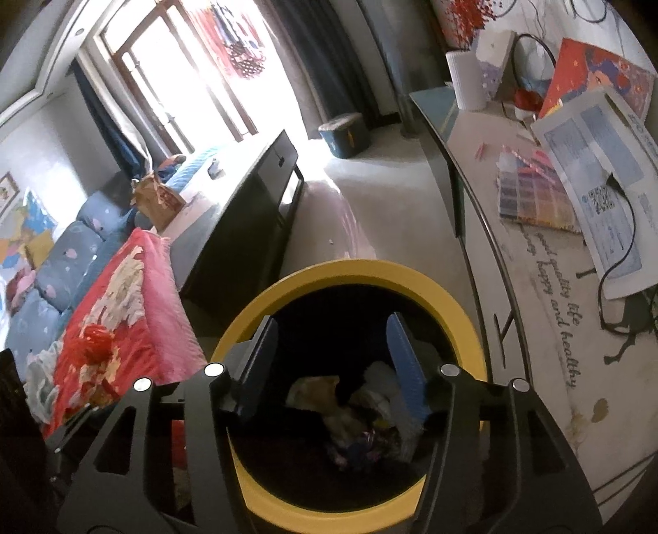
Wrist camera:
How far is it from the surface at [456, 333] over to the surface at [212, 332], in cm? Answer: Roughly 66.8cm.
Is the separation between the surface at [365, 189] and the camera under 60cm? Answer: No.
I need to know: is the surface at [331, 285] over 70cm from the camera? Answer: No.
Next: the surface at [247, 317] or the surface at [456, 333], which is closer to the camera? Answer: The surface at [456, 333].
What's the 3D distance the surface at [365, 189] to the surface at [137, 171], in cm? Answer: Roughly 244.8cm.
